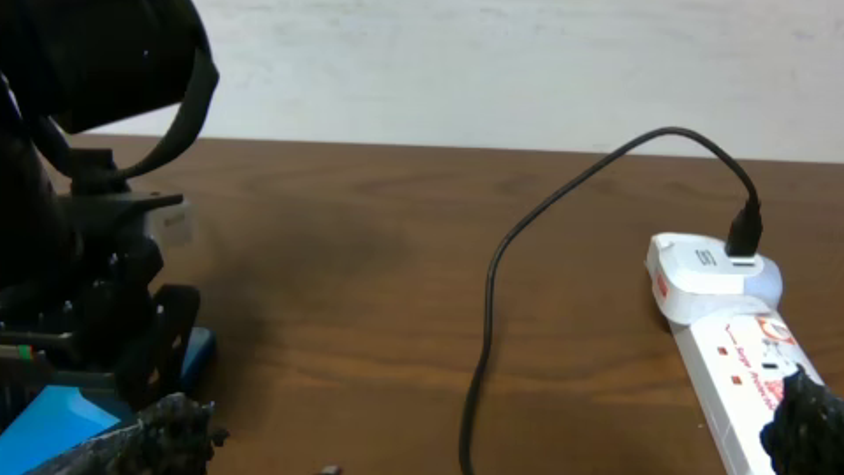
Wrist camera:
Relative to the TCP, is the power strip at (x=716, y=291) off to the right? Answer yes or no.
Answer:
yes
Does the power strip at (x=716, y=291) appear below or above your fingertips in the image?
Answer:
above
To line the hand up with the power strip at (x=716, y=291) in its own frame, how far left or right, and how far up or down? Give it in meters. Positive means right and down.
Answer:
0.137, 0.093
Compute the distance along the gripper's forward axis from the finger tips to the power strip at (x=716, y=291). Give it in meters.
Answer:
0.213
